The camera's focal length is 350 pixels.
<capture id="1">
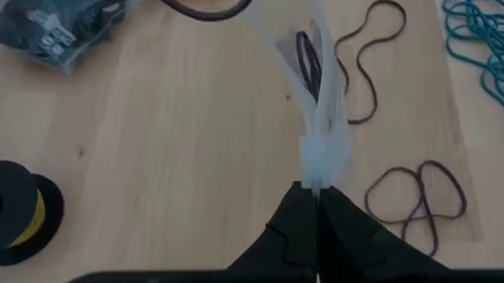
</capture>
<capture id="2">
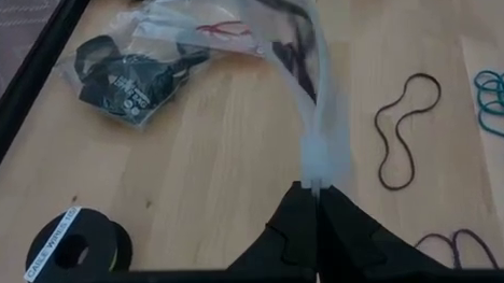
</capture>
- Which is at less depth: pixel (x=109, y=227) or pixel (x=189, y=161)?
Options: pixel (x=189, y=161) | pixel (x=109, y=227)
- pixel (x=109, y=227)
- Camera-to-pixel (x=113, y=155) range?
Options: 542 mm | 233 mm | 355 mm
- 355 mm
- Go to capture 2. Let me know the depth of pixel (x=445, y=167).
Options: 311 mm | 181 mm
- 311 mm
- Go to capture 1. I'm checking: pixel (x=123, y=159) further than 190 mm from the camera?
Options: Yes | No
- Yes
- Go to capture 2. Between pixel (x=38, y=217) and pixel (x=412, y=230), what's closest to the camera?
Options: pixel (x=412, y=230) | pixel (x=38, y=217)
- pixel (x=412, y=230)
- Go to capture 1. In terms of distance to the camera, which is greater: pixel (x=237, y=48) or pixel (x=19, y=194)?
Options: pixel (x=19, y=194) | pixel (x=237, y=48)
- pixel (x=237, y=48)
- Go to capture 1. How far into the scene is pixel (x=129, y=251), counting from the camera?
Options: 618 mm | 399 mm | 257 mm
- 257 mm
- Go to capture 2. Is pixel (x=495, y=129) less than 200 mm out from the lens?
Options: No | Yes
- No
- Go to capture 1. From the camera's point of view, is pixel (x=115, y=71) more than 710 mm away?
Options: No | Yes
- No
